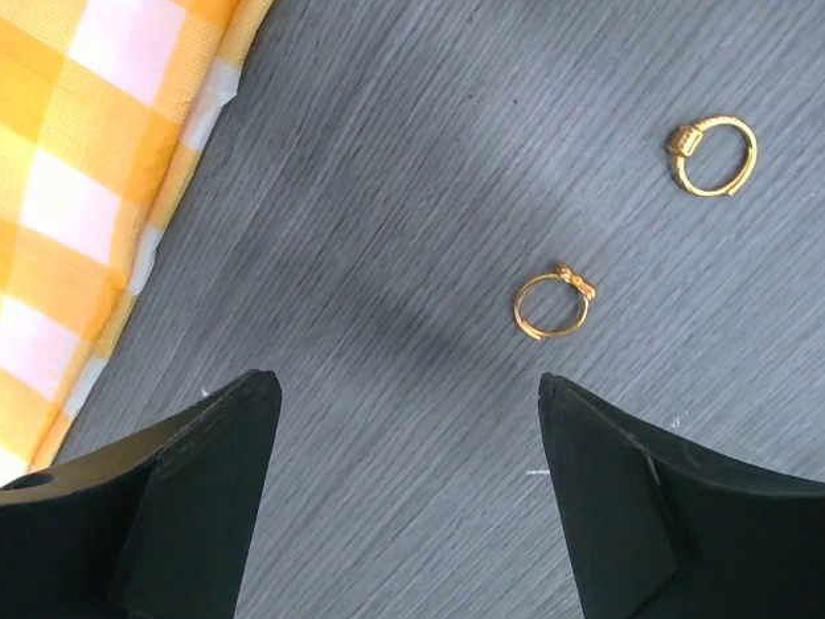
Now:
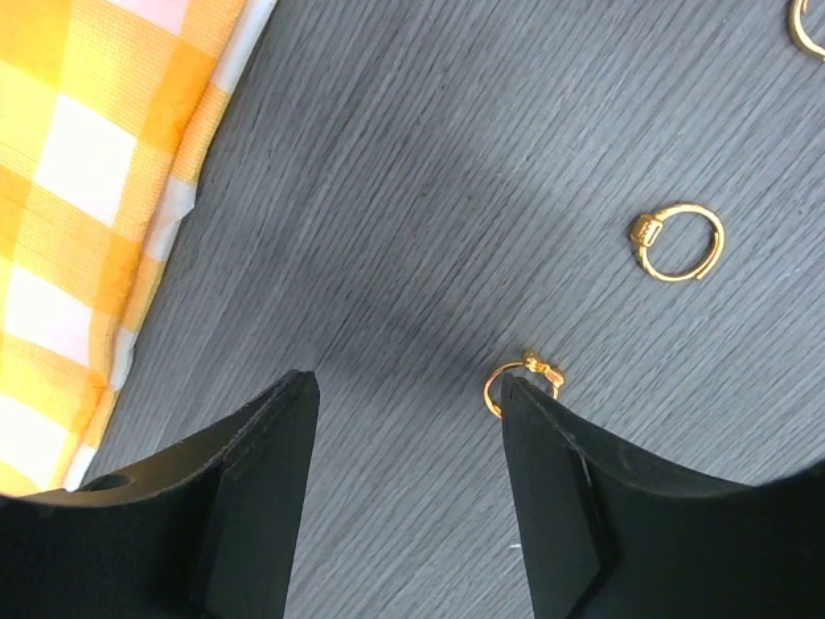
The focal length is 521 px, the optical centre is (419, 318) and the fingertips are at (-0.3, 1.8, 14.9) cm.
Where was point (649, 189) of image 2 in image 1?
[689, 102]
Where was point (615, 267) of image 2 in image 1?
[651, 181]
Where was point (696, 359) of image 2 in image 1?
[720, 278]
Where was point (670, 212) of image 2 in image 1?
[710, 123]
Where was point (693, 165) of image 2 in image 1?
[733, 79]
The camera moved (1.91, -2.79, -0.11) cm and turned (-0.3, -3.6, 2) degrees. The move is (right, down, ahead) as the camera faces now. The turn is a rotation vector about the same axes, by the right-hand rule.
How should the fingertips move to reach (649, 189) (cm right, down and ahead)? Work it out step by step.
Match in image 1: (689, 102)
Lens distortion: small
With the camera's turn undone = (689, 102) rotated by (0.3, 3.6, -2) degrees = (724, 81)
Parallax in y = 81 − 189 = -108 px
Pixels from centre = 81 − 318 = -237 px
Depth = (focal length × move down − pixels from centre × move ahead) ÷ parallax = (521 × (-2.79) − (-237) × (-0.11)) ÷ (-108) = (-1453.59 − 26.07) ÷ (-108) = -1479.66 ÷ (-108) = 13.7 cm
Right of the camera = (x − centre x) × depth ÷ focal length = (649 − 419) × 13.7 ÷ 521 = 6.0 cm
Down from the camera = (y − centre y) × depth ÷ focal length = (189 − 318) × 13.7 ÷ 521 = -3.4 cm
Offset = (right, down, depth) − fingertips = (6.0, -3.4, 13.7) − (-0.3, 1.8, 14.9) = (6.3, -5.2, -1.2) cm
Is that point where the fingertips would close? no
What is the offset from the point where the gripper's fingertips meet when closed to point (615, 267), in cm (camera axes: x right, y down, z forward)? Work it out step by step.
Match in image 1: (651, 181)
Lens distortion: small
With the camera's turn undone = (651, 181) rotated by (0.3, 3.6, -2) degrees = (687, 165)
Parallax in y = 165 − 267 = -102 px
Pixels from centre = 165 − 318 = -153 px
Depth = (focal length × move down − pixels from centre × move ahead) ÷ parallax = (521 × (-2.79) − (-153) × (-0.11)) ÷ (-102) = (-1453.59 − 16.83) ÷ (-102) = -1470.42 ÷ (-102) = 14.4 cm
Right of the camera = (x − centre x) × depth ÷ focal length = (615 − 419) × 14.4 ÷ 521 = 5.4 cm
Down from the camera = (y − centre y) × depth ÷ focal length = (267 − 318) × 14.4 ÷ 521 = -1.4 cm
Offset = (right, down, depth) − fingertips = (5.4, -1.4, 14.4) − (-0.3, 1.8, 14.9) = (5.7, -3.2, -0.5) cm
Is that point where the fingertips would close? no
